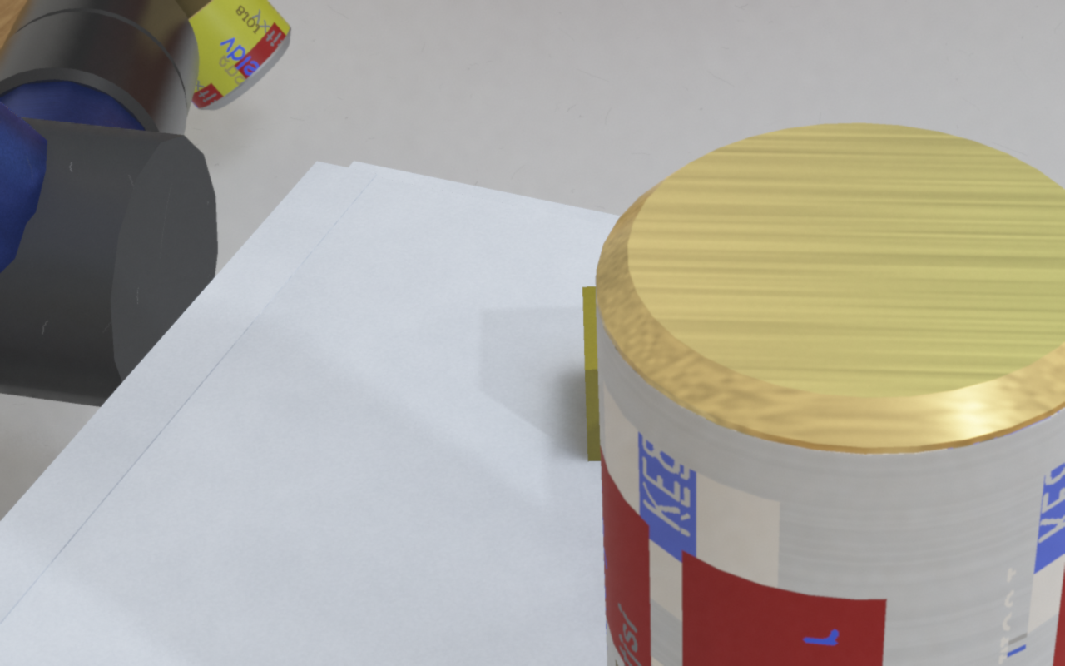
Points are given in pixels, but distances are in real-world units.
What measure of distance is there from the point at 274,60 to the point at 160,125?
0.23 metres

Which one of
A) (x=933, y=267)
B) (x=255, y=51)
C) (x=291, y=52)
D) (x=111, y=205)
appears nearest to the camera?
(x=933, y=267)

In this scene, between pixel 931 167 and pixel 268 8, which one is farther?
pixel 268 8

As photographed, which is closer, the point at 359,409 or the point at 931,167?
the point at 931,167

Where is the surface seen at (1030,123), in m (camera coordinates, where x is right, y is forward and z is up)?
(0.225, 1.127, 0.094)

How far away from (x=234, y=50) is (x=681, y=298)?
0.76m

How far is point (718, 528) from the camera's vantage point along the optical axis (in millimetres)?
298

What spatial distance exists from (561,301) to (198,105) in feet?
1.90

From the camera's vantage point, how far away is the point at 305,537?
452 millimetres

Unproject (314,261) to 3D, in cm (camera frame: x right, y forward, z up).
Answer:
(-4.5, 52.0, 1.5)

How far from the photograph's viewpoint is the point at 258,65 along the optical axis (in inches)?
41.06

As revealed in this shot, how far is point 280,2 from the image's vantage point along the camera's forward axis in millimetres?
1242

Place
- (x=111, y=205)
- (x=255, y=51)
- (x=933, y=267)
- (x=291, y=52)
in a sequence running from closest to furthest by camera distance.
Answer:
(x=933, y=267) < (x=111, y=205) < (x=255, y=51) < (x=291, y=52)

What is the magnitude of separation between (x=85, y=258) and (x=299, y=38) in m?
0.52

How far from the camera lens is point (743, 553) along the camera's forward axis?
0.30 m

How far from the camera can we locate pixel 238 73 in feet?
3.42

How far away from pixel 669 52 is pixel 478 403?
72.7 cm

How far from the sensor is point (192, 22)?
40.62 inches

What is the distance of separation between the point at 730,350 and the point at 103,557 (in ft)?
0.63

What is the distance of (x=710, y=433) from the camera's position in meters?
0.29

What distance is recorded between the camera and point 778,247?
1.008ft

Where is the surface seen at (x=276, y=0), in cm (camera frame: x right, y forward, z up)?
(-12.7, 124.4, 16.6)
